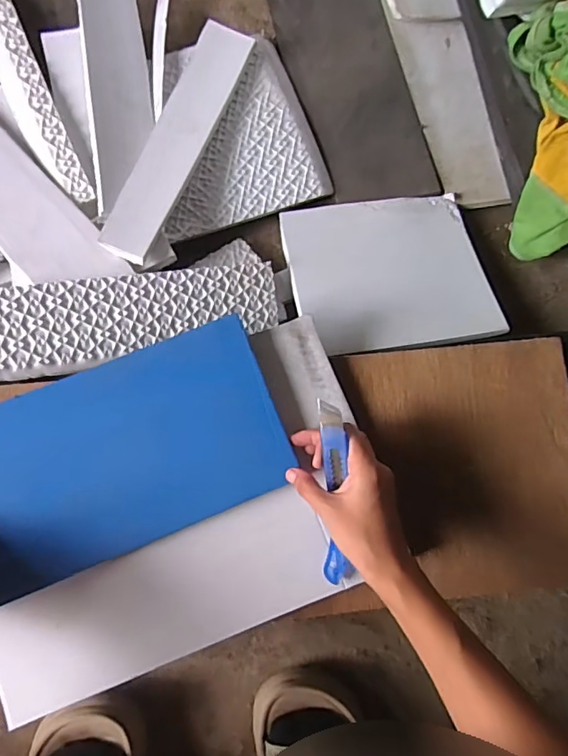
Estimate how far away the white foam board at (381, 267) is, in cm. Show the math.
Edges: (292, 288), (482, 267)
Real span ≈ 19.8 cm
Apparent span = sqrt((482 - 292)^2 + (288 - 267)^2) = 191 px
Focal length ≈ 510 px
Depth = focal length * real span / apparent span = 510 * 19.8 / 191 = 52.9 cm
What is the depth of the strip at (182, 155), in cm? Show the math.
Edges: (234, 31), (118, 257)
Real span ≈ 25.6 cm
Apparent span = sqrt((234 - 118)^2 + (257 - 31)^2) = 254 px
Depth = focal length * real span / apparent span = 510 * 25.6 / 254 = 51.4 cm
